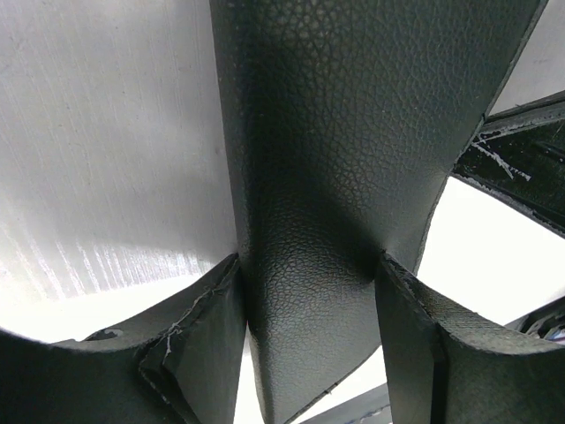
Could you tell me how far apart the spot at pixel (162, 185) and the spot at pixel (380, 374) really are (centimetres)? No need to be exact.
I'd say 26cm.
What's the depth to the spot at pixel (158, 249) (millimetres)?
About 140mm from the camera.
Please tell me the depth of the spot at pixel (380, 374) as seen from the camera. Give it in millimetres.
It's 311mm away.
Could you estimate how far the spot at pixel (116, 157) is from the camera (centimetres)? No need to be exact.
11cm from the camera.
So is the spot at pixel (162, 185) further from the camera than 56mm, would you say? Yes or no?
Yes.
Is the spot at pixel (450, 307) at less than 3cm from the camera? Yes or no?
No.
